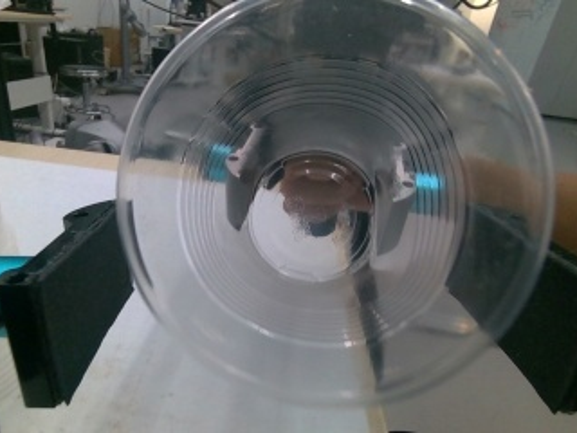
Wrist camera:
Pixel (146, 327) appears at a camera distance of 1 ft.
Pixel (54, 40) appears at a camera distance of 9 ft.
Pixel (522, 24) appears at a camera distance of 14 ft.
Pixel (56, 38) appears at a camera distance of 9 ft.
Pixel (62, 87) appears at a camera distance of 10 ft.
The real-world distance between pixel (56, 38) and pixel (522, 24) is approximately 15 ft.
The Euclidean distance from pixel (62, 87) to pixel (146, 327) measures 11 ft.
